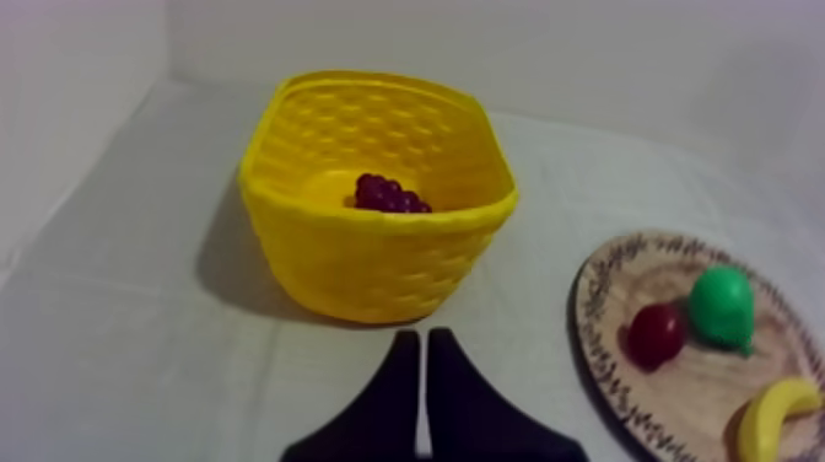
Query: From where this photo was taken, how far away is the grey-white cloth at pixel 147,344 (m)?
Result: 0.304 m.
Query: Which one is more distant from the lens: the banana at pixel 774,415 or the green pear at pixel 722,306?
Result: The green pear.
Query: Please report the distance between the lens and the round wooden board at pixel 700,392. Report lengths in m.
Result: 0.338 m.
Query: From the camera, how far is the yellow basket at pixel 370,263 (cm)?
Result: 29.7 cm.
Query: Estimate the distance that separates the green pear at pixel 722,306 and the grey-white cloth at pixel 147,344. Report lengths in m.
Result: 0.479 m.
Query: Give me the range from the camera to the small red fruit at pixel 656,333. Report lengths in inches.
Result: 13.3 in.
